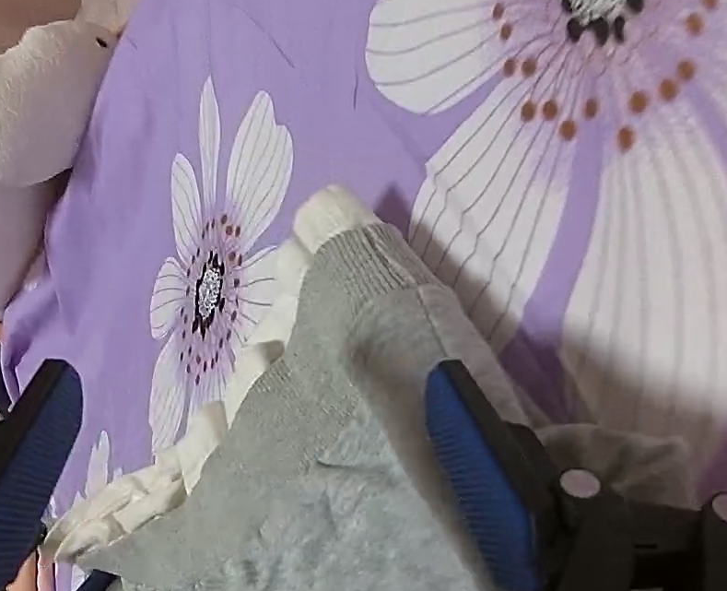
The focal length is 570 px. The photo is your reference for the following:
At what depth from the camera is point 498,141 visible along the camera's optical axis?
0.567ft

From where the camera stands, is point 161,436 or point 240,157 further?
point 161,436

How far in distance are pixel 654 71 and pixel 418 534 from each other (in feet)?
0.457

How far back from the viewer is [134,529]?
0.969ft

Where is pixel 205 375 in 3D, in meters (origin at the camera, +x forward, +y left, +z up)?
(0.332, 0.095, -0.050)

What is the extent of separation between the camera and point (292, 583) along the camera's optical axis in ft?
0.622

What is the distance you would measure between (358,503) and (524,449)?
0.285 feet

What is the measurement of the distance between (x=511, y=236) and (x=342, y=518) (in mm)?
103

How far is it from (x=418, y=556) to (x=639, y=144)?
0.125 meters

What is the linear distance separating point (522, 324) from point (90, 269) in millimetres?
486

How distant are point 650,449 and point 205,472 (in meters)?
0.195

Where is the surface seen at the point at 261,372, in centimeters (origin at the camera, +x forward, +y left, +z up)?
(21.2, 3.8, -3.0)

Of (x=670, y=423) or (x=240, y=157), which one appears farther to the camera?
(x=240, y=157)

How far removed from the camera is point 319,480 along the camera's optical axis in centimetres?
18.7

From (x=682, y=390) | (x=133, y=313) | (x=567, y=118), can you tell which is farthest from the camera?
(x=133, y=313)

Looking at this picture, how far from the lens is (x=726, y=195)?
111 mm

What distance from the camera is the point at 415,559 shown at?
0.149 meters

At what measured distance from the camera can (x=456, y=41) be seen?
19.1 centimetres

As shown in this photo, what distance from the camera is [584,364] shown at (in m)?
0.139

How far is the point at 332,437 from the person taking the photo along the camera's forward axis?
0.603ft

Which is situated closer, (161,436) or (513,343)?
(513,343)

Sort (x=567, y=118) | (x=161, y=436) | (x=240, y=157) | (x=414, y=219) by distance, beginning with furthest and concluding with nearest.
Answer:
1. (x=161, y=436)
2. (x=240, y=157)
3. (x=414, y=219)
4. (x=567, y=118)

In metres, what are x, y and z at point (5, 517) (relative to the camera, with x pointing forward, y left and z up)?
(0.073, 0.055, -0.039)
